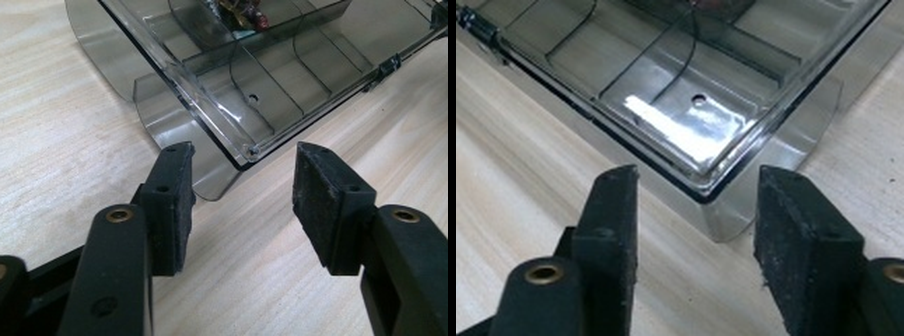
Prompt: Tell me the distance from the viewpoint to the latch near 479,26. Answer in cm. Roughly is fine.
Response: Maybe 14 cm.

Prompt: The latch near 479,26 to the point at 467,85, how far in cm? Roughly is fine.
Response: Roughly 7 cm.

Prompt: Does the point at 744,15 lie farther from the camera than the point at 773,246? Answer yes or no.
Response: Yes.

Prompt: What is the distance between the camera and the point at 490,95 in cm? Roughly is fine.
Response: About 20 cm from the camera.

